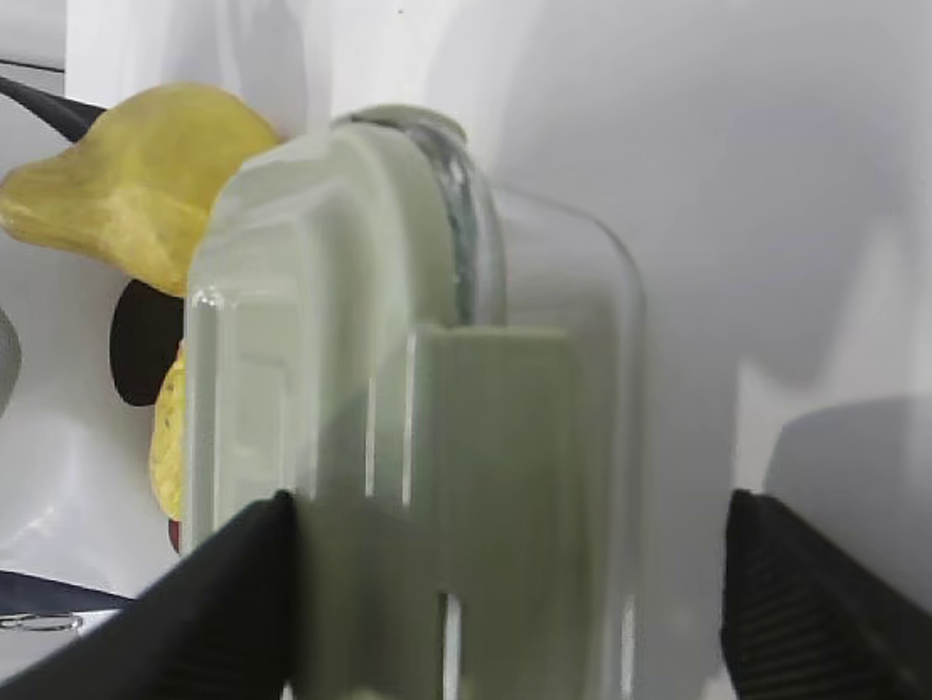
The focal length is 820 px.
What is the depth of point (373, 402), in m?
0.106
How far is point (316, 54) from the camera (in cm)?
27.6
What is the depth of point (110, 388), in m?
0.334
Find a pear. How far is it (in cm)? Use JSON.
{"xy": [128, 194], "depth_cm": 27.5}
